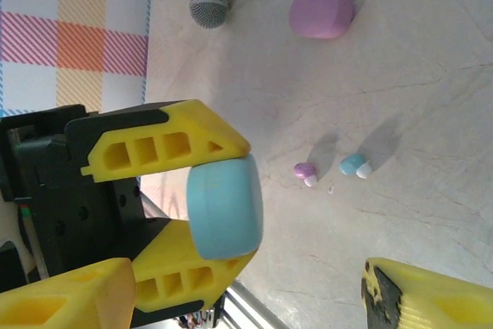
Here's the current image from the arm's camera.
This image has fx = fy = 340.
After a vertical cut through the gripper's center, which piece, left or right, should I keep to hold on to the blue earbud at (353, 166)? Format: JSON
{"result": "right"}
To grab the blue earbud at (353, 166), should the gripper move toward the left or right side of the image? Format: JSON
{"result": "right"}
